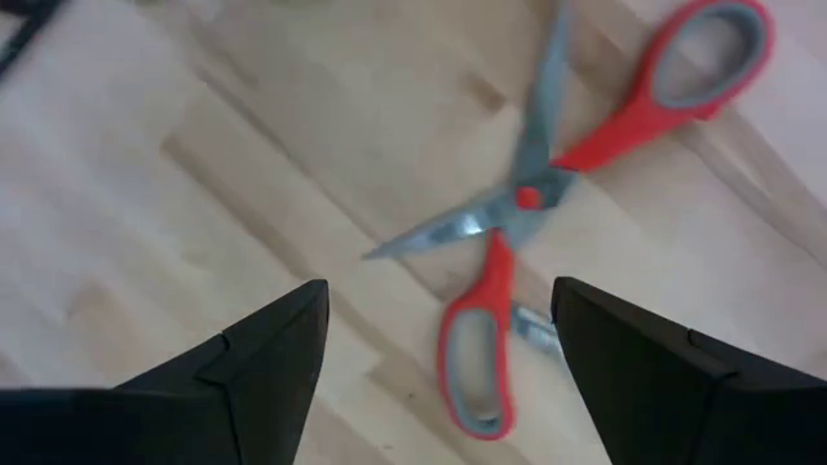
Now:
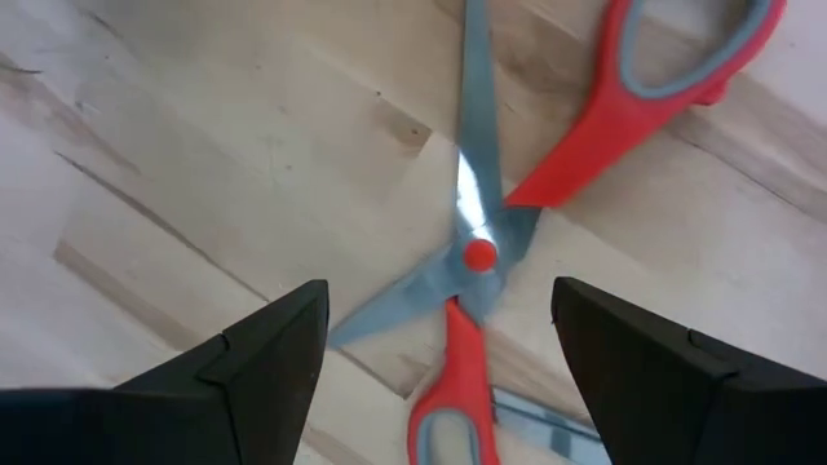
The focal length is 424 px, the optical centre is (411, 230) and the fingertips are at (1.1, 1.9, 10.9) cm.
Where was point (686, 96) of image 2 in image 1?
[691, 111]
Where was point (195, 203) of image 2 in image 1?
[302, 122]
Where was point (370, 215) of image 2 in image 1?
[446, 156]
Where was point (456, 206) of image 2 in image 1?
[515, 160]
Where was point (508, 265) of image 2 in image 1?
[544, 210]
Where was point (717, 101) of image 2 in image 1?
[711, 119]
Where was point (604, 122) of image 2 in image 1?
[634, 119]
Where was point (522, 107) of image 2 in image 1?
[580, 98]
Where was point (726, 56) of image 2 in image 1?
[723, 89]
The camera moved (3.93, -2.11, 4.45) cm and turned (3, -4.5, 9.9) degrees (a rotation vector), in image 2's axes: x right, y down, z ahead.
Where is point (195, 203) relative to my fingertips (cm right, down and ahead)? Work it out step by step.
Same point in image 1: (302, 122)
Lens distortion: small
Without the rotation = (302, 122) rotated by (-3, 4.5, -9.9) degrees = (323, 164)
Shift in x = 323 − 195 = 128 px
Pixels from centre = 323 − 411 = -88 px
Depth = (focal length × move right − pixels from centre × move ahead) / shift = (424 × 3.93 − (-88) × 4.45) / 128 = (1666.32 − (-391.6)) / 128 = 2057.92 / 128 = 16.1 cm
Right of the camera = (x − centre x) × depth / focal length = (195 − 411) × 16.1 / 424 = -8.2 cm
Down from the camera = (y − centre y) × depth / focal length = (203 − 230) × 16.1 / 424 = -1.0 cm
From the fingertips = (right, down, depth) − fingertips = (-8.2, -1.0, 16.1) − (1.1, 1.9, 10.9) = (-9.3, -2.9, 5.2) cm
Is that point where the fingertips would close? no
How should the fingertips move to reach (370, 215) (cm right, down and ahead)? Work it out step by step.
Same point in image 1: (446, 156)
Lens distortion: small
Without the rotation = (446, 156) rotated by (-3, 4.5, -9.9) degrees = (468, 170)
Shift in x = 468 − 370 = 98 px
Pixels from centre = 468 − 411 = 57 px
Depth = (focal length × move right − pixels from centre × move ahead) / shift = (424 × 3.93 − 57 × 4.45) / 98 = (1666.32 − 253.65) / 98 = 1412.67 / 98 = 14.4 cm
Right of the camera = (x − centre x) × depth / focal length = (370 − 411) × 14.4 / 424 = -1.4 cm
Down from the camera = (y − centre y) × depth / focal length = (215 − 230) × 14.4 / 424 = -0.5 cm
From the fingertips = (right, down, depth) − fingertips = (-1.4, -0.5, 14.4) − (1.1, 1.9, 10.9) = (-2.5, -2.4, 3.5) cm
Is that point where the fingertips would close? no
